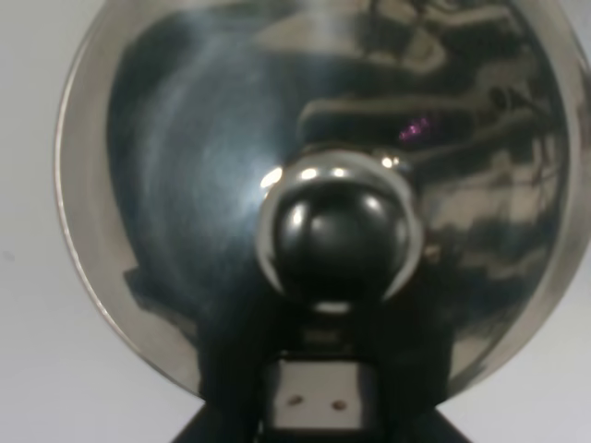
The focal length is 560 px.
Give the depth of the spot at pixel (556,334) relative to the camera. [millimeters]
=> 204 mm.
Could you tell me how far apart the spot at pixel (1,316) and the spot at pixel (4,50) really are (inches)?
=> The distance is about 4.6 in.
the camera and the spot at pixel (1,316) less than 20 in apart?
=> yes
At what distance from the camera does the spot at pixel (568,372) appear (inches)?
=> It's 8.2 in away.
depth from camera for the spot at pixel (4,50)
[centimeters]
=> Roughly 21.9 cm from the viewpoint.
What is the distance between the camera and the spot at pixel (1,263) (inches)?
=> Its depth is about 9.7 in.
